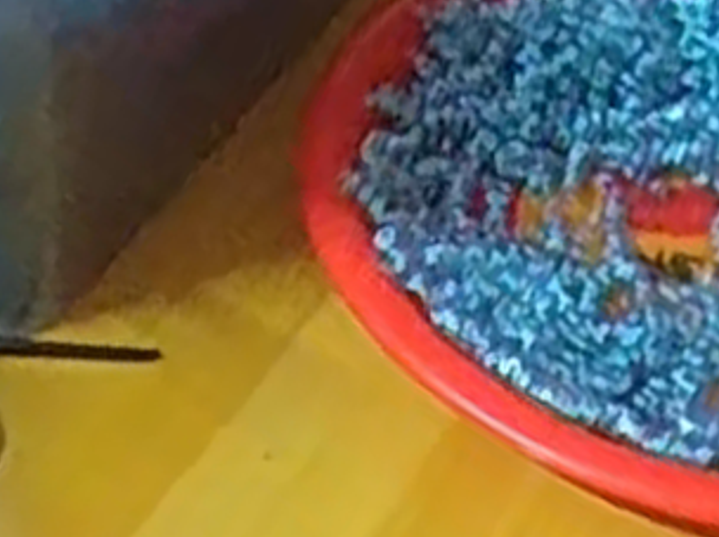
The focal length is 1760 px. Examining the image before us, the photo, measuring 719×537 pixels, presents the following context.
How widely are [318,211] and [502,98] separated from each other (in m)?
0.075

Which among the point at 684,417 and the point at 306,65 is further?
the point at 306,65

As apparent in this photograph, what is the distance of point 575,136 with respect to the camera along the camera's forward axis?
1.589ft

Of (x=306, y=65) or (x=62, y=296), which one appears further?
(x=306, y=65)

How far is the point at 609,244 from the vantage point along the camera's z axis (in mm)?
464

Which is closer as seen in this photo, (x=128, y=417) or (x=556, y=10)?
(x=128, y=417)

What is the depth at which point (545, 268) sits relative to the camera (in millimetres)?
445

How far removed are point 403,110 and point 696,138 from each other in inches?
3.26

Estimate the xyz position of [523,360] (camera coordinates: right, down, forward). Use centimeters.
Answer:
(3.8, 2.1, 40.7)

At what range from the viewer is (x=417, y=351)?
1.328ft

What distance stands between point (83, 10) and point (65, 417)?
0.106m

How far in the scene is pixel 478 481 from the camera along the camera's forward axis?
39.3 centimetres

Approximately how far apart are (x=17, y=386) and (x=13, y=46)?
0.094 m

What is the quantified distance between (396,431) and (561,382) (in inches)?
1.60

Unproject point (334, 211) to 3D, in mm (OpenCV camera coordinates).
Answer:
(-6, -14, 436)

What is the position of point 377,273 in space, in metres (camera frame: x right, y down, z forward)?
(0.004, 0.001, 0.423)

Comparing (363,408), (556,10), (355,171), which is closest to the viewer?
(363,408)

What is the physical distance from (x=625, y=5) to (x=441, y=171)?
78 millimetres

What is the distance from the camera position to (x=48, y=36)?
0.365m

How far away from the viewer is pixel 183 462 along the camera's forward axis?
42.3 centimetres

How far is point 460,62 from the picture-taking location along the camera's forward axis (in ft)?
1.591

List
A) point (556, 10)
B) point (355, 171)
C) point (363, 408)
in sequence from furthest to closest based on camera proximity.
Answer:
point (556, 10) → point (355, 171) → point (363, 408)

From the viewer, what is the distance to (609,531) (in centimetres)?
38.9
